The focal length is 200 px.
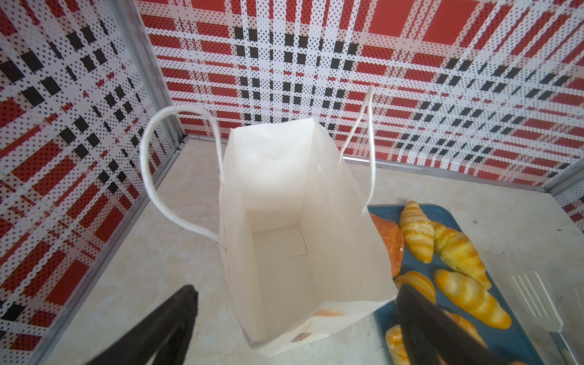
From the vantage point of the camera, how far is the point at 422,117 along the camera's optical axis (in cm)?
56.9

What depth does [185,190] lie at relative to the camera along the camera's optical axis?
1.655ft

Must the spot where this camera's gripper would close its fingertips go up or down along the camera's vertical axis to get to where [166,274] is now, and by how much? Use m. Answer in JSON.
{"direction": "down", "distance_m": 0.116}

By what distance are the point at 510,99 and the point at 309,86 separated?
19.47 inches

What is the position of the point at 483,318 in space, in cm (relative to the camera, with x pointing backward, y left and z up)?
(-37.3, -33.9, -23.6)

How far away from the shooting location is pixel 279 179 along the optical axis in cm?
34.1

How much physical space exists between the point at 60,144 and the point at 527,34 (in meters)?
0.889

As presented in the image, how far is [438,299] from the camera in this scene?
0.401m

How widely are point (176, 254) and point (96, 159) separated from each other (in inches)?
9.42

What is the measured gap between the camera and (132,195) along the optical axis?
1.687 ft

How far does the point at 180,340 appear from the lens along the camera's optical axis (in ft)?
0.287

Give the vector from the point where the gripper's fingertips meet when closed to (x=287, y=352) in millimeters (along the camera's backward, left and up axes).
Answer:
(-241, 14, -212)

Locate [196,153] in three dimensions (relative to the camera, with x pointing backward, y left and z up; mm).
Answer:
(-584, 286, 71)

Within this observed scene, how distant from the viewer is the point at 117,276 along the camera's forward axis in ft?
1.242

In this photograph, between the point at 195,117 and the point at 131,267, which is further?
the point at 195,117

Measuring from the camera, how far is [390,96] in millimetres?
531

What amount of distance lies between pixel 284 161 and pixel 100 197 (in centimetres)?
41.3

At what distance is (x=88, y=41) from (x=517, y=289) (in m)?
0.958

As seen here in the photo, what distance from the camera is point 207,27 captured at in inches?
17.41

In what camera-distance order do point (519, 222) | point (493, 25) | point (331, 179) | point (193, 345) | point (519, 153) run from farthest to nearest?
point (519, 153), point (519, 222), point (493, 25), point (193, 345), point (331, 179)

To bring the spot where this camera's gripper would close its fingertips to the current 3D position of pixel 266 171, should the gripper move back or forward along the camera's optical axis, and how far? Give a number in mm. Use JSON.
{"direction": "forward", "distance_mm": 227}

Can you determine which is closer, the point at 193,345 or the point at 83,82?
the point at 193,345

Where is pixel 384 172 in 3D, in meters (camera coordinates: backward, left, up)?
(-0.609, -0.260, 0.020)

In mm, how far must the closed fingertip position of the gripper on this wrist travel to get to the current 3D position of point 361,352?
349

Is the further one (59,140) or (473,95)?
(473,95)

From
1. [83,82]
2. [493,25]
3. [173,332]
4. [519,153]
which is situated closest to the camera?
[173,332]

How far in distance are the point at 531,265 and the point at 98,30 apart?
1.016m
